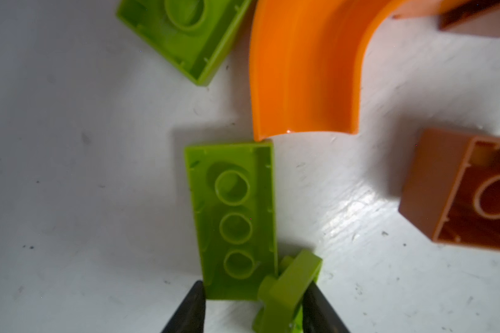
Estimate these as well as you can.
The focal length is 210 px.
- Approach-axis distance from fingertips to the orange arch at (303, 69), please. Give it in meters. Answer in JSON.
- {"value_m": 0.012}
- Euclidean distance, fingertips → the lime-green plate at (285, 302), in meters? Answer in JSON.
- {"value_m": 0.025}
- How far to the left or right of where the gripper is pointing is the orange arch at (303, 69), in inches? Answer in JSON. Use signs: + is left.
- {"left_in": -0.7}
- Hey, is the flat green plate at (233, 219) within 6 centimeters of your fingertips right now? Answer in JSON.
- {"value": true}
